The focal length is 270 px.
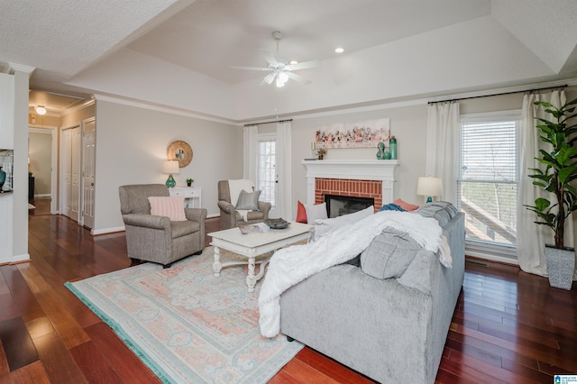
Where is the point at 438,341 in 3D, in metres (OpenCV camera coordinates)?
(0.88, 0.88, 1.61)

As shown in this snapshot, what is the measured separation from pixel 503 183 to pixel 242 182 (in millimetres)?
4189

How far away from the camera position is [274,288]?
1856 mm

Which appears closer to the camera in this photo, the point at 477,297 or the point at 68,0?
the point at 68,0

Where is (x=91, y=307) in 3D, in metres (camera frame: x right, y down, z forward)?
(-1.71, 1.01, 2.37)

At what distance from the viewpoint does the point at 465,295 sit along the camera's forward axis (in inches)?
111

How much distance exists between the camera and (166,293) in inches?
105

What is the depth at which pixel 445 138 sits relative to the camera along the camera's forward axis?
13.5 ft

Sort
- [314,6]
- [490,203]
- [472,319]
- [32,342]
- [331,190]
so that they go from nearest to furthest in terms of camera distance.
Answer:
[32,342]
[472,319]
[314,6]
[490,203]
[331,190]

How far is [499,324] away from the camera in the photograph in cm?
227

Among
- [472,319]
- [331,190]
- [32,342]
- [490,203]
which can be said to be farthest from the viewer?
[331,190]

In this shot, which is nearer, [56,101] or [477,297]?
[477,297]

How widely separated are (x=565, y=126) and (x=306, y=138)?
395cm

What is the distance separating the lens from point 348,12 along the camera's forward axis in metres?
3.37

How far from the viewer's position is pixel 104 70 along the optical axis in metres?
4.53

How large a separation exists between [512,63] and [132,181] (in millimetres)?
6310

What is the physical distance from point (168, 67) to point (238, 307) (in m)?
4.92

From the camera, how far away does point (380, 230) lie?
66.4 inches

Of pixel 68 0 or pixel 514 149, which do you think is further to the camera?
pixel 514 149

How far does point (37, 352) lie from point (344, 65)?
5.10 m

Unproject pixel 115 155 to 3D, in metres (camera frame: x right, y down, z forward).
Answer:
(-3.23, -0.68, 5.10)

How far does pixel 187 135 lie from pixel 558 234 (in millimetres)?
6456

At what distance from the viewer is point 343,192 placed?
17.3 feet
